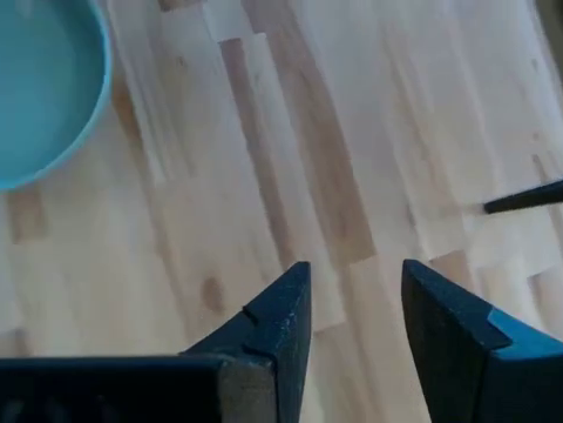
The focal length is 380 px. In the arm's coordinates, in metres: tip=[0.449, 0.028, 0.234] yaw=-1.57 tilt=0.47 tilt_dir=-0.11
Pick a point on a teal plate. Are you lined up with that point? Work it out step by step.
Teal plate: pixel (25, 47)
Where the gripper would land: (320, 260)
Error right in the picture ≈ -0.259 m
Error up in the picture ≈ 0.183 m
Picture right, in the arm's axes = (cos(yaw), sin(yaw)) = (cos(-1.57), sin(-1.57)) = (0.001, -1.000)
Picture up, in the arm's axes = (-sin(yaw), cos(yaw)) = (1.000, 0.001)
Move = error right · picture right + error up · picture up = -0.259 · (0.001, -1.000) + 0.183 · (1.000, 0.001) = (0.183, 0.259) m
New position = tip + move = (0.449, 0.028) + (0.183, 0.259) = (0.632, 0.287) m
Length of the move = √(0.183² + 0.259²) = 0.317 m
Lined up (within 0.02 m)? 0.317 ≥ 0.02, so no
